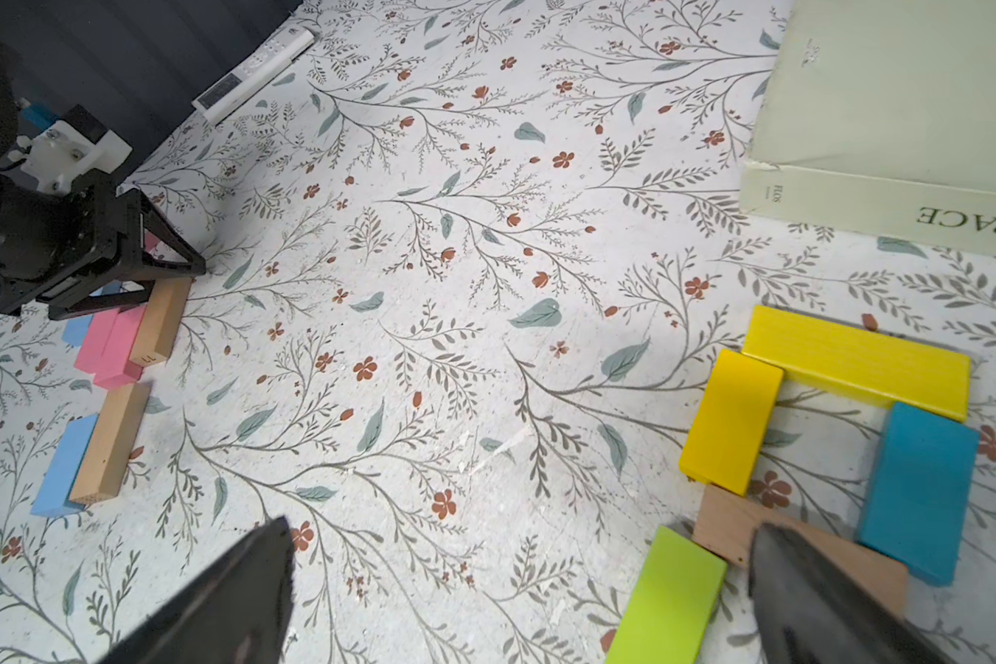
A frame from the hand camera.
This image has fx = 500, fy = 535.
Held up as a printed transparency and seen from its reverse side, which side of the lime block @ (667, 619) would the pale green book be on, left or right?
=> Left
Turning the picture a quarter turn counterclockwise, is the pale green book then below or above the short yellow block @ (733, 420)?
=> Above
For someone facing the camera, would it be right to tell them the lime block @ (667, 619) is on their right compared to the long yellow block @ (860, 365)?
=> Yes
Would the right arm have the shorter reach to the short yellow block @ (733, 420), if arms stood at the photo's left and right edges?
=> Yes
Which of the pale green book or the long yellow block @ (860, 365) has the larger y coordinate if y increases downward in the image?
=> The long yellow block
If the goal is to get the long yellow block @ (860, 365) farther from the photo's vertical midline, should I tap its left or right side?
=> Left
